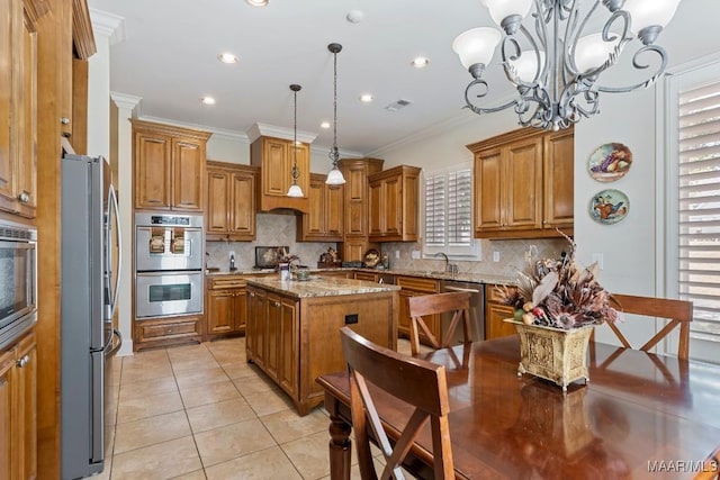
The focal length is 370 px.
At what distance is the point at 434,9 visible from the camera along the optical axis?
2643 millimetres

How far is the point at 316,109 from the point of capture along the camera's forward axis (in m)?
4.62

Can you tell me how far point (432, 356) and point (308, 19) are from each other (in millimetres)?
2566

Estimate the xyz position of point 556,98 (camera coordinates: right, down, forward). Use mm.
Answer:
(1106, -799, 2064)

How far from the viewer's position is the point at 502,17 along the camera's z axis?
1.58m

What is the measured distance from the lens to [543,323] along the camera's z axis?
1317 mm

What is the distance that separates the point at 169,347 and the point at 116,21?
3417mm

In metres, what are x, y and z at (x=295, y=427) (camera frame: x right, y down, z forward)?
(-0.44, 1.29, 2.51)

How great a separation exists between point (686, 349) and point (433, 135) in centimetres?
412

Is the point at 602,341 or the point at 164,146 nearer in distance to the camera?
the point at 602,341

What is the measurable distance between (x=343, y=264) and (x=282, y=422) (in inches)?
140

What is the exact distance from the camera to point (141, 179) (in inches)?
169

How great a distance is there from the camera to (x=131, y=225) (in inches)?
165

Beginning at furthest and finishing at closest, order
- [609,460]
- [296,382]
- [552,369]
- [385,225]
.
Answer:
[385,225] → [296,382] → [552,369] → [609,460]

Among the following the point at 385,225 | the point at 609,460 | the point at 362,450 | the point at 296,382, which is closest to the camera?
the point at 609,460

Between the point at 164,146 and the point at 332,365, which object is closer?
the point at 332,365

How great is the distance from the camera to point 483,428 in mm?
995

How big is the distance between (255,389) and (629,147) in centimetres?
349

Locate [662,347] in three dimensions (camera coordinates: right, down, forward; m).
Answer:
(2.06, 0.74, 2.50)

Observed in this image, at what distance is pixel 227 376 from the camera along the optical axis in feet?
11.4

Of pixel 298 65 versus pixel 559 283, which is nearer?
pixel 559 283

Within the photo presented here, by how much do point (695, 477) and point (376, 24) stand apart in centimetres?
304

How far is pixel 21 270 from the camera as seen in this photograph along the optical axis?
151cm
